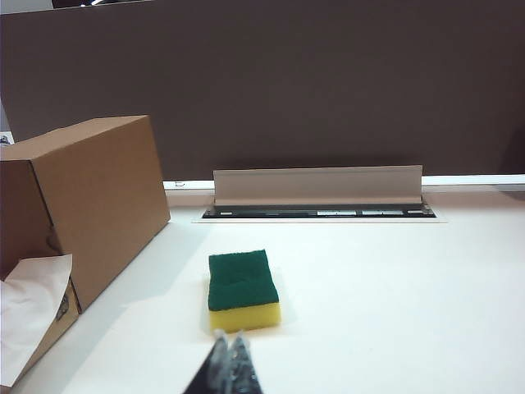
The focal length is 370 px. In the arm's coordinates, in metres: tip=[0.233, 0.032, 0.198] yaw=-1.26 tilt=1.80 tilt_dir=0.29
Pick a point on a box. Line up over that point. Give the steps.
Box: pixel (89, 198)
Going straight down, the gripper lands: below the picture
Offset right in the picture ~ -0.198 m
Offset up in the picture ~ 0.316 m
Picture right, in the arm's axes = (cos(yaw), sin(yaw)) = (cos(-1.26), sin(-1.26)) = (0.306, -0.952)
Picture up, in the arm's axes = (-sin(yaw), cos(yaw)) = (0.952, 0.306)
Move = offset right * picture right + offset up * picture up = -0.198 * (0.306, -0.952) + 0.316 * (0.952, 0.306) = (0.240, 0.285) m
Goal = tip + move = (0.233, 0.032) + (0.240, 0.285) = (0.473, 0.317) m
Distance to move = sqrt(0.240**2 + 0.285**2) = 0.373 m
Lined up already (within 0.02 m)? 0.373 >= 0.02, so no
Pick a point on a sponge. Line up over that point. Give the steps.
Sponge: pixel (243, 290)
Going straight down, the gripper lands: below the picture
Offset right in the picture ~ -0.027 m
Offset up in the picture ~ 0.253 m
Picture right, in the arm's axes = (cos(yaw), sin(yaw)) = (cos(-1.26), sin(-1.26)) = (0.306, -0.952)
Picture up, in the arm's axes = (-sin(yaw), cos(yaw)) = (0.952, 0.306)
Move = offset right * picture right + offset up * picture up = -0.027 * (0.306, -0.952) + 0.253 * (0.952, 0.306) = (0.233, 0.103) m
Goal = tip + move = (0.233, 0.032) + (0.233, 0.103) = (0.466, 0.135) m
Distance to move = sqrt(0.233**2 + 0.103**2) = 0.255 m
Lined up already (within 0.02 m)? 0.255 >= 0.02, so no
